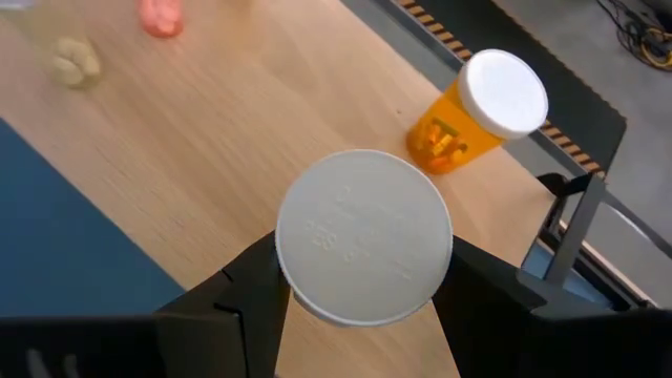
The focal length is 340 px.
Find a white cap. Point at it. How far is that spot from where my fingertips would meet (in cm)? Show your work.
Where the fingertips would meet: at (367, 247), depth ~ 10.9 cm
White cap: at (364, 229), depth ~ 8.6 cm
Forward = object depth - fingertip depth = 8.6 - 10.9 = -2.3 cm
Right of the fingertips ~ -0.3 cm
Down from the fingertips ~ -0.8 cm
Straight-line distance = sqrt(forward**2 + right**2 + down**2) = sqrt((-2.3)**2 + (-0.3)**2 + (-0.8)**2) = 2.5 cm
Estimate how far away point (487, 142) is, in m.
0.163
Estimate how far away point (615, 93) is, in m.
1.813
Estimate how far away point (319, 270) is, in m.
0.083
